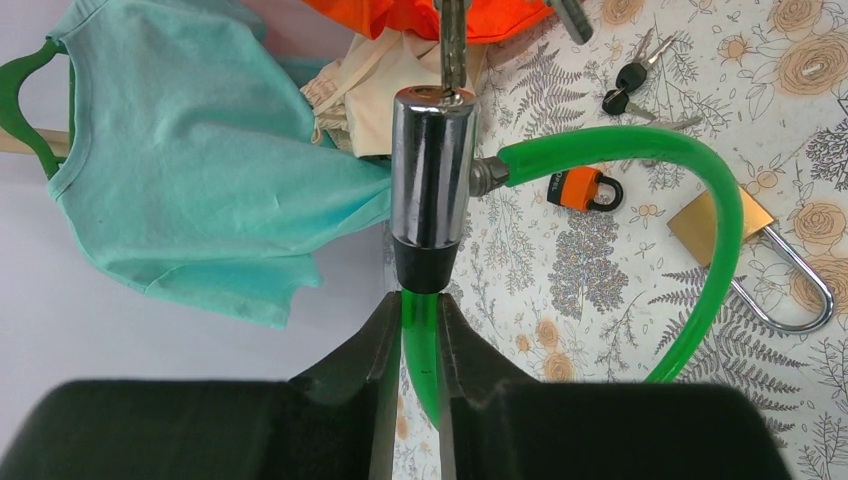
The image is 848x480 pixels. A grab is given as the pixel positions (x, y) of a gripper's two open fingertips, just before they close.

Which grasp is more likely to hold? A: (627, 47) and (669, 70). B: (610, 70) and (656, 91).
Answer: B

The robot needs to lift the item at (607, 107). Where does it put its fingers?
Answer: [[600, 90], [649, 101]]

